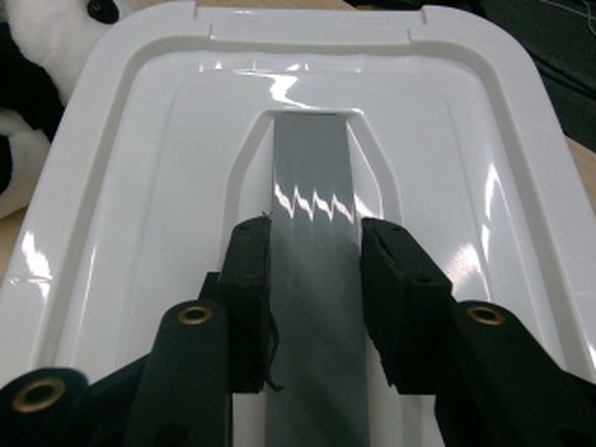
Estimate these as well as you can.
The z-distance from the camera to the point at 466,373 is 6.4 cm.
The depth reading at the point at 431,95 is 18.8 cm.
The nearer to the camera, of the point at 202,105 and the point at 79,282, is the point at 79,282.
